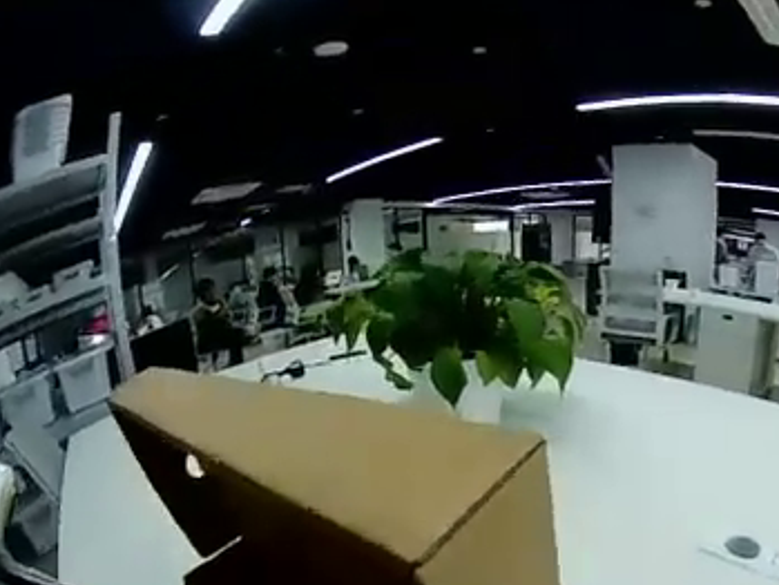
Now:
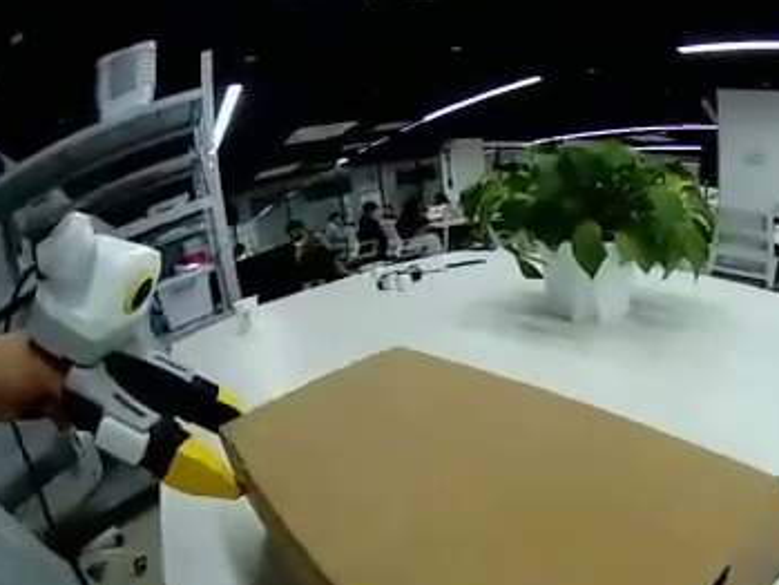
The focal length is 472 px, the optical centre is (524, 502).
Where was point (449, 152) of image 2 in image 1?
[349, 214]
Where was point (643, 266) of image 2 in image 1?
[508, 381]
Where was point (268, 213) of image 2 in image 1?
[173, 273]
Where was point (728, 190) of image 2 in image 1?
[619, 246]
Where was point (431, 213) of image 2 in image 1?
[329, 278]
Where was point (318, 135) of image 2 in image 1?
[223, 195]
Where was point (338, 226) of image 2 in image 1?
[240, 291]
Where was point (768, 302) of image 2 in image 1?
[644, 391]
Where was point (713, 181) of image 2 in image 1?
[605, 237]
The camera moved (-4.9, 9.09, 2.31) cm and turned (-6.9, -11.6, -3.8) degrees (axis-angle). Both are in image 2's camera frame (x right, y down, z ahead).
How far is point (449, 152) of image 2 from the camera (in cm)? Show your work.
Match in image 1: (349, 214)
Lens distortion: too large to triangulate
Depth ≈ 521.6 cm
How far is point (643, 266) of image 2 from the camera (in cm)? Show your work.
Match in image 1: (508, 381)
Lens distortion: too large to triangulate
Depth ≈ 59.7 cm
